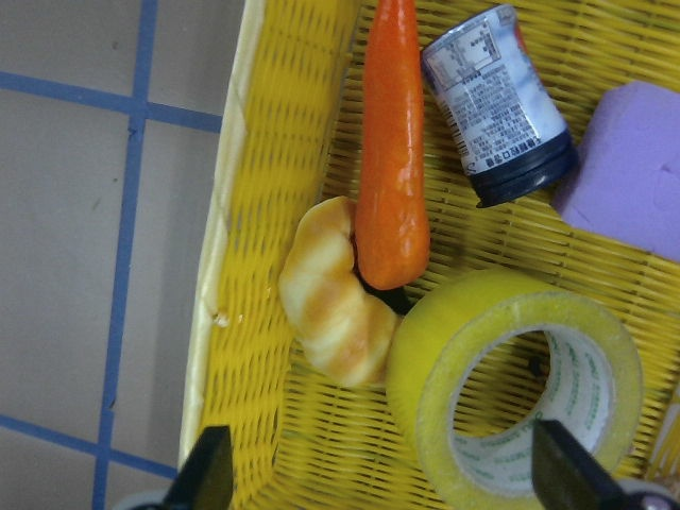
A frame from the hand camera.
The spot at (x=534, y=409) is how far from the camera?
Approx. 27.2 cm.

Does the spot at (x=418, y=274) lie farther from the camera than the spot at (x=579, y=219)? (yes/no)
Yes.

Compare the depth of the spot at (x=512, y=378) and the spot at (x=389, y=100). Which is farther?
The spot at (x=512, y=378).

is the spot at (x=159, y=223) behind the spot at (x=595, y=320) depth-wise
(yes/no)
Yes.

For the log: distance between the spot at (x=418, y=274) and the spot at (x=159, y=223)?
Approx. 16.5 cm.

